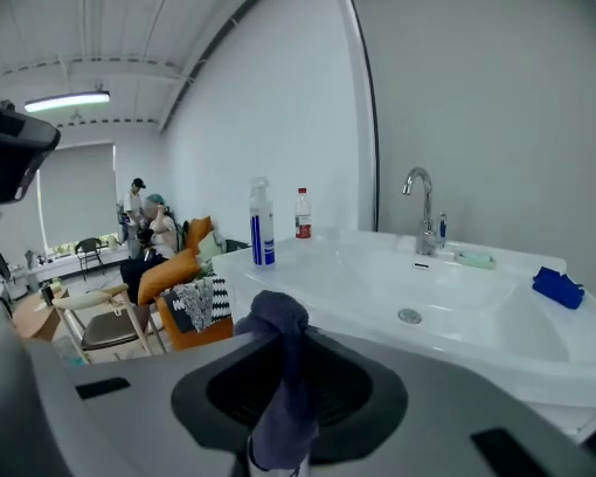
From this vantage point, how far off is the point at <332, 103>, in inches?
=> Approximately 26.2 inches.
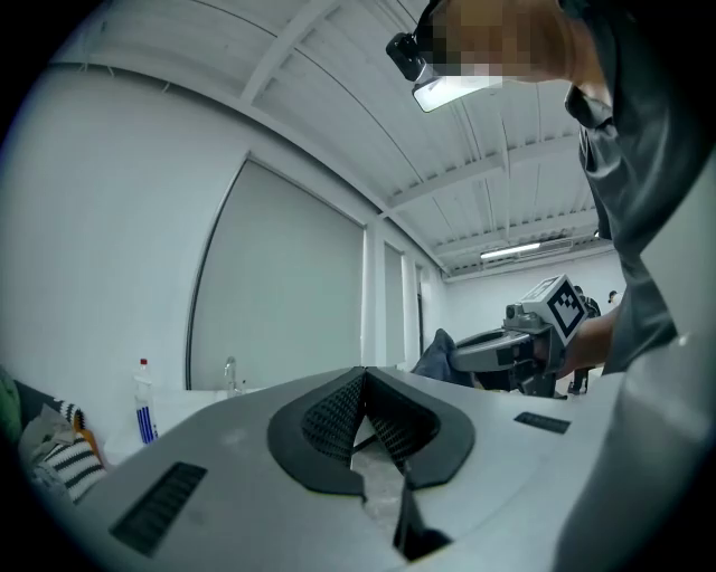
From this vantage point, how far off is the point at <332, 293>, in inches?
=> Approximately 64.3 inches.
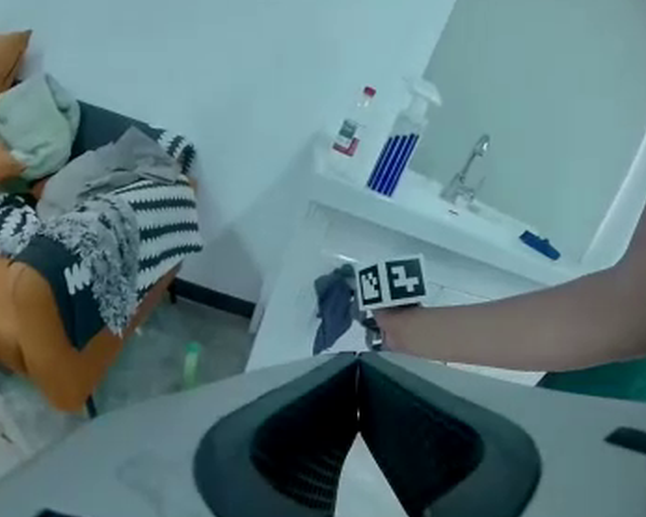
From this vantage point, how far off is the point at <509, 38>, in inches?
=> Approximately 31.6 inches.
